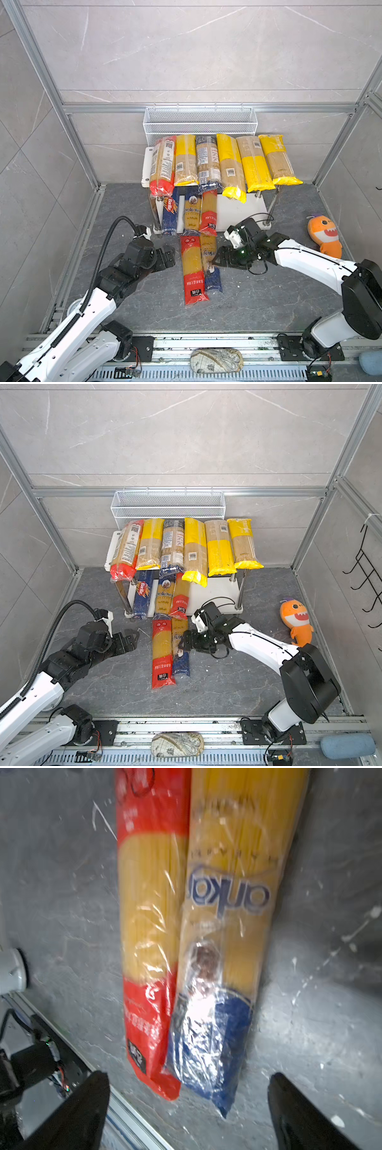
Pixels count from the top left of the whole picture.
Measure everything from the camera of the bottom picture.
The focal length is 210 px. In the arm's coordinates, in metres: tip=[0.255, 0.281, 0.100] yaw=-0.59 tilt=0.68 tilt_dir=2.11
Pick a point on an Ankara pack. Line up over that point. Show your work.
Ankara pack: pixel (226, 939)
Spot straight below the gripper: (241, 1022)
Offset right in the picture: about -0.010 m
Offset up in the picture: about 0.052 m
Picture right, in the arm's axes = (cos(yaw), sin(yaw)) = (cos(-0.59), sin(-0.59)) = (0.831, -0.556)
Picture up, in the arm's axes = (-sin(yaw), cos(yaw)) = (0.556, 0.831)
Move = offset right * picture right + offset up * picture up = -0.010 * (0.831, -0.556) + 0.052 * (0.556, 0.831) = (0.021, 0.049) m
Goal = tip + move = (0.255, 0.281) + (0.021, 0.049) = (0.276, 0.330) m
Distance to move = sqrt(0.021^2 + 0.049^2) = 0.053 m
Lined up before moving (within 0.02 m)? 0.053 >= 0.02, so no
